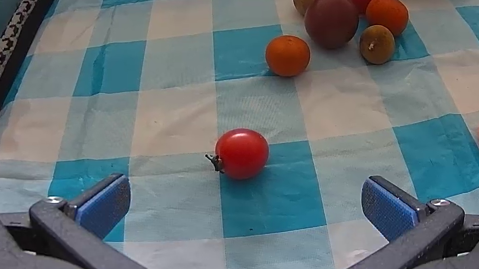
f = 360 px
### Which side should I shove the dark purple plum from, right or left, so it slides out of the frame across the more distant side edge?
right

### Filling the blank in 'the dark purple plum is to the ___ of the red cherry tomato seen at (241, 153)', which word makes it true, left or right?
right

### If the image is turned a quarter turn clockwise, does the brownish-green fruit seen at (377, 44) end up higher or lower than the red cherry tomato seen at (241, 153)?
lower

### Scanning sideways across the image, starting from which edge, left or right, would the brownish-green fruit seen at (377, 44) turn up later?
left

